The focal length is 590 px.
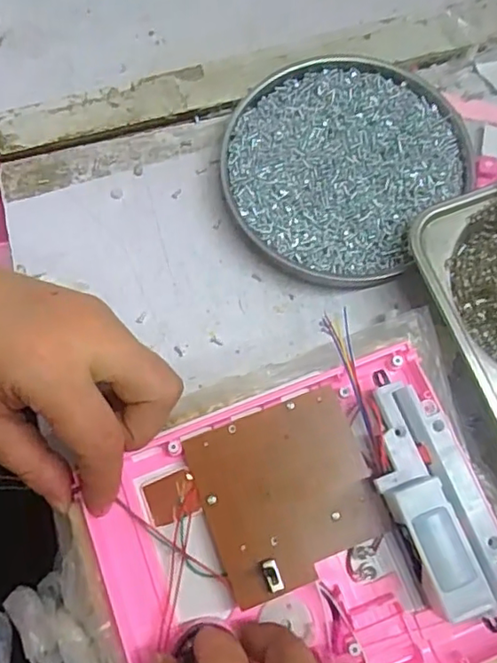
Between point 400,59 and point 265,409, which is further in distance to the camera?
point 400,59

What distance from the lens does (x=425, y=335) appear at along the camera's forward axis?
287 mm

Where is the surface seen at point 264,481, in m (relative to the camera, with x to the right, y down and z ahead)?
(0.007, 0.066, 0.265)

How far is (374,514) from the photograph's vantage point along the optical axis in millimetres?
259

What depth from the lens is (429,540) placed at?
227 millimetres

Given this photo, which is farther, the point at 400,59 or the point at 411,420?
the point at 400,59

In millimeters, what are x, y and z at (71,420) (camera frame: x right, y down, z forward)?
(-69, 34, 231)

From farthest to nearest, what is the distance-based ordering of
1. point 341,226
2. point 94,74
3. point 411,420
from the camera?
point 94,74 > point 341,226 > point 411,420

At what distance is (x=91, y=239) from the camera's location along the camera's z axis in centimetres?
33.7

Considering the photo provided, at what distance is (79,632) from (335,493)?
4.89 inches

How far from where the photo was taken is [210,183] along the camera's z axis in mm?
347

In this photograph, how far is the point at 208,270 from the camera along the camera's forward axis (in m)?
0.333

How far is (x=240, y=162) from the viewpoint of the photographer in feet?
1.063

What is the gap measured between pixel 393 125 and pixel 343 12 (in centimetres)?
9.1

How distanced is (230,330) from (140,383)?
89 mm

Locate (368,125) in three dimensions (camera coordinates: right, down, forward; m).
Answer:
(0.068, -0.117, 0.332)

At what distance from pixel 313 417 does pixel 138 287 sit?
0.409ft

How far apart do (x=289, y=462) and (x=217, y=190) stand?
0.544ft

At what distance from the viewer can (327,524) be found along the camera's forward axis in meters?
0.259

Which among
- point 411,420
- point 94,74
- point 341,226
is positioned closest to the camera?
point 411,420

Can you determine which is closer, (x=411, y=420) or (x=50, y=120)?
(x=411, y=420)

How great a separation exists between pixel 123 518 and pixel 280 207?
178mm

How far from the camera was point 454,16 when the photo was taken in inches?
14.53
